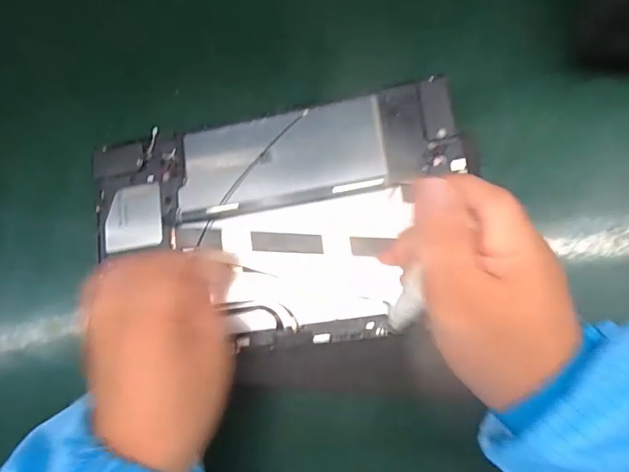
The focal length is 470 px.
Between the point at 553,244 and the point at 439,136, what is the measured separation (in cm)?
9.3

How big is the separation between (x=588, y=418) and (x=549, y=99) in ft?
0.645

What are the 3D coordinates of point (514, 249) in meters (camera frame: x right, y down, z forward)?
(0.080, 0.005, 0.188)

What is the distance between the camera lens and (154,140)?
1.035 ft

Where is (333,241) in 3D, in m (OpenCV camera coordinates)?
(0.012, 0.004, 0.294)

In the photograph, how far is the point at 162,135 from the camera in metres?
0.315

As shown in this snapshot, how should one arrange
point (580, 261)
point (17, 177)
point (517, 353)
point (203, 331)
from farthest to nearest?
point (17, 177) → point (580, 261) → point (203, 331) → point (517, 353)

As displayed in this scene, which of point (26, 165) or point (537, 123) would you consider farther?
point (26, 165)

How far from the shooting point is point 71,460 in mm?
208

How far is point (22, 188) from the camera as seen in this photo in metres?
0.429

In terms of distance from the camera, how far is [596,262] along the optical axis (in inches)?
10.74

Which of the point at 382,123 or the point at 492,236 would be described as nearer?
the point at 492,236

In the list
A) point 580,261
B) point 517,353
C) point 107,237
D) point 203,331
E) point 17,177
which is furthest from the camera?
point 17,177

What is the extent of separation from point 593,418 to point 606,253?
0.134m

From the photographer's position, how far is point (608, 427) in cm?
16.8

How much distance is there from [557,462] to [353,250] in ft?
0.517

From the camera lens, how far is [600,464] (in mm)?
166

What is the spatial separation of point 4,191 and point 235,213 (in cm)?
24.9

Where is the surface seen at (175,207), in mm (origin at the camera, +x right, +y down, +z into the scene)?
(-91, -19, 305)

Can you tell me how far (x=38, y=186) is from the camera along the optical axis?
44.7cm

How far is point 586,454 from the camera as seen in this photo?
0.168m

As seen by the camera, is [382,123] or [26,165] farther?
[26,165]
